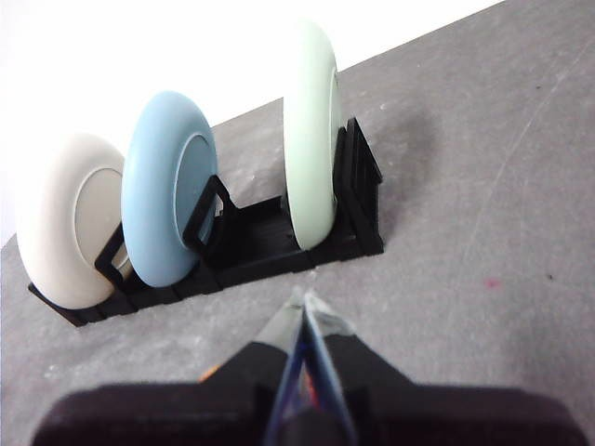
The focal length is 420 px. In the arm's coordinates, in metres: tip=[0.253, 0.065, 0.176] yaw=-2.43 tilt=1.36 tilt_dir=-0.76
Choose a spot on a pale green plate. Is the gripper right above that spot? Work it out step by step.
Pale green plate: at (310, 129)
Going straight down, the gripper lands: below the picture
Gap right in the picture: about -0.003 m
Gap up in the picture: about 0.178 m
Picture right, in the arm's axes = (cos(yaw), sin(yaw)) = (cos(-2.43), sin(-2.43)) = (-0.757, -0.653)
Picture up, in the arm's axes = (-sin(yaw), cos(yaw)) = (0.653, -0.757)
Move = gap right * picture right + gap up * picture up = -0.003 * (-0.757, -0.653) + 0.178 * (0.653, -0.757) = (0.119, -0.133) m
New position = tip + move = (0.253, 0.065) + (0.119, -0.133) = (0.372, -0.068) m
Length of the move = sqrt(0.119^2 + (-0.133)^2) = 0.178 m
Lined up (within 0.02 m)? 0.178 >= 0.02, so no
